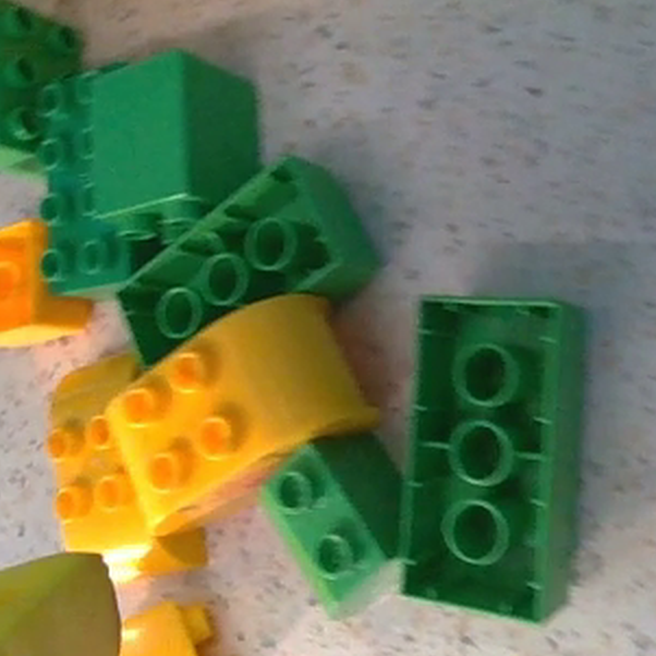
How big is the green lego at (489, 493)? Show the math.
Physical span ≈ 6.4 cm
Edges: (483, 611), (499, 300)
Apparent span = √((499 - 483)² + (611 - 300)²) = 311 px
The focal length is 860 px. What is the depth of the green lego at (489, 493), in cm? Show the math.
Distance from the camera = focal length · physical span / apparent span = 860 · 6.4 / 311 = 17.7 cm
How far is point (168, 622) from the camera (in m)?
0.22
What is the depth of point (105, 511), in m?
0.22
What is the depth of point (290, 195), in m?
0.21
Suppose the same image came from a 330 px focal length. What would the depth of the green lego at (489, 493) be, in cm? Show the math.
Distance from the camera = focal length · physical span / apparent span = 330 · 6.4 / 311 = 6.8 cm
